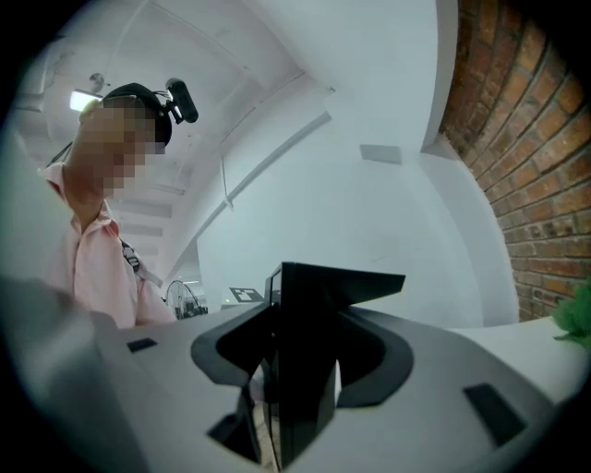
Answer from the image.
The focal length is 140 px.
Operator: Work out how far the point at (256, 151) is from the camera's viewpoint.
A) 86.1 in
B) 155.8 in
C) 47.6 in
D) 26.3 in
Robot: C
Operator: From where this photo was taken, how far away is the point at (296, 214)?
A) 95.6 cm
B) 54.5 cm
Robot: A
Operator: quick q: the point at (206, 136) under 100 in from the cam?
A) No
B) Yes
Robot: B
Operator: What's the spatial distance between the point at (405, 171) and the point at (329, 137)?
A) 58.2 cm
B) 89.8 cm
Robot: A
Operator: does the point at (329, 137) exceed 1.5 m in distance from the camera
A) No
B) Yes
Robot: A
